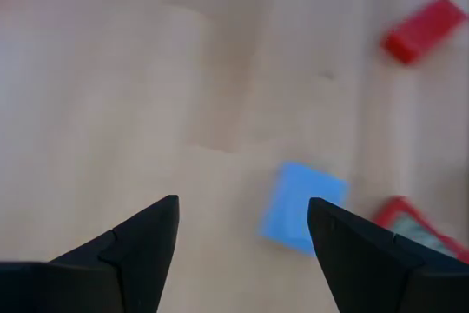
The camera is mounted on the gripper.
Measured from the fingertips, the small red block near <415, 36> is 23.8 cm away.
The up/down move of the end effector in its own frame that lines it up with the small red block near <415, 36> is 7.3 cm up.
